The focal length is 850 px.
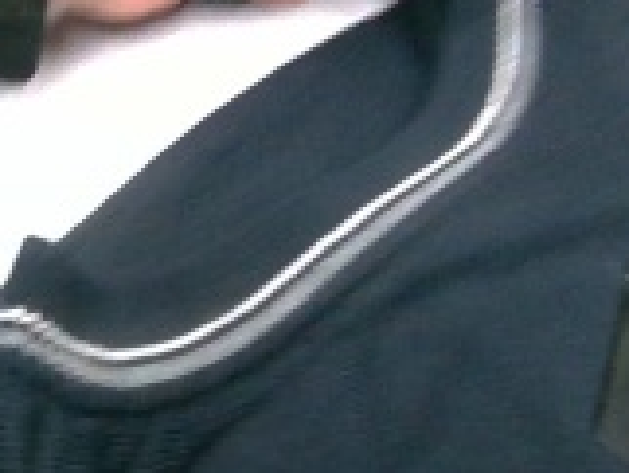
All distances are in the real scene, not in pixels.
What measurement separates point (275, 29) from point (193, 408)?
135 mm

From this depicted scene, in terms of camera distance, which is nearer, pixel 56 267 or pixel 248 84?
pixel 56 267

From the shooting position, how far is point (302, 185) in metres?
0.199

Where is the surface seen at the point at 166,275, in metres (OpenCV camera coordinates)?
(-0.031, 0.008, 0.176)

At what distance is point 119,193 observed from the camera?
0.194 m

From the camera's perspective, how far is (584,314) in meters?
0.181

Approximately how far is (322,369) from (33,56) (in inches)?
4.20

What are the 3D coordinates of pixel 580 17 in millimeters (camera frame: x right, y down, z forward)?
(67, -57, 244)

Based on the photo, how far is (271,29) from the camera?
25.4 centimetres

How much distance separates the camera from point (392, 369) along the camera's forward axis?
168 mm

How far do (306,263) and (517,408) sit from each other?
4.7 cm

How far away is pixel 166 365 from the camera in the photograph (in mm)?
158

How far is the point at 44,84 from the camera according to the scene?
0.230m

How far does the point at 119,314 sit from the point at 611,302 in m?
0.098

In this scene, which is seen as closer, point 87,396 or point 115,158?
point 87,396

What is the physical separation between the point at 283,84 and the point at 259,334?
0.279ft

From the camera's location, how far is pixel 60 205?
20.5 cm

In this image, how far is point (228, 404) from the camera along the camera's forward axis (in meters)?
0.158

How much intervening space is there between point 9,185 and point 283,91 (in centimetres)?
7.5

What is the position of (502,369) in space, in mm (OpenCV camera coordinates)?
(34, 25, 171)
